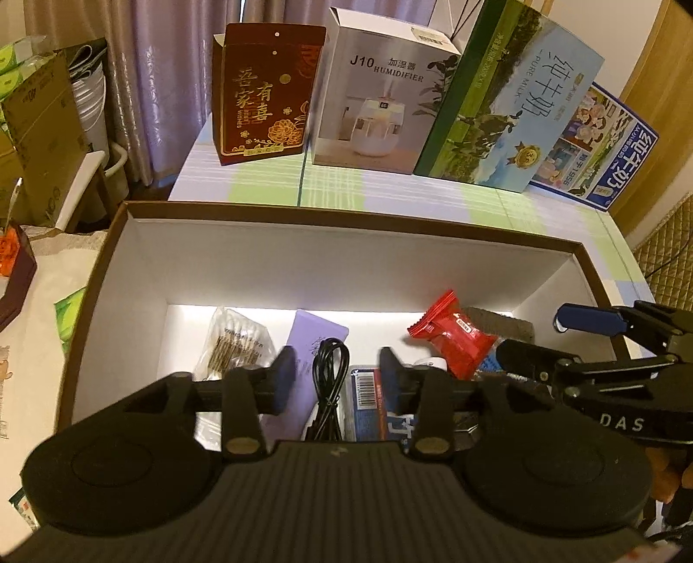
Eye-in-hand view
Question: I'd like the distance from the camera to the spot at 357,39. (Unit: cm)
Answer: about 25.1 cm

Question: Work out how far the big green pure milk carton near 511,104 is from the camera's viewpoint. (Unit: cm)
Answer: about 31.5 cm

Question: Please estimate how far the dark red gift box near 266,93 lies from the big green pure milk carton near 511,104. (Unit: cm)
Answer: about 28.9 cm

